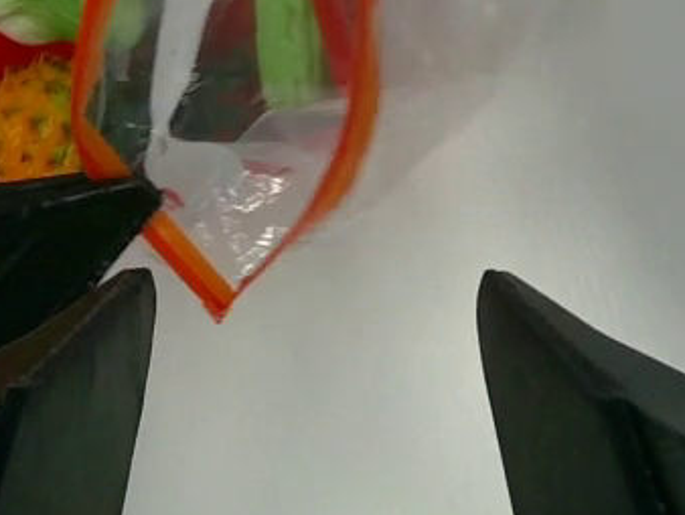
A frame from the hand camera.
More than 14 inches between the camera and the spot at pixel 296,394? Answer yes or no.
yes

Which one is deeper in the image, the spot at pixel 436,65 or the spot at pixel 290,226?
the spot at pixel 436,65

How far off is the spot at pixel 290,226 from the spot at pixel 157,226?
about 1.9 inches

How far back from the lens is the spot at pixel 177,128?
about 10.0 inches

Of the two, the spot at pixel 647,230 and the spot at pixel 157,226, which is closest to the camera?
the spot at pixel 157,226

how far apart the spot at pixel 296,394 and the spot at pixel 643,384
about 17.3 inches

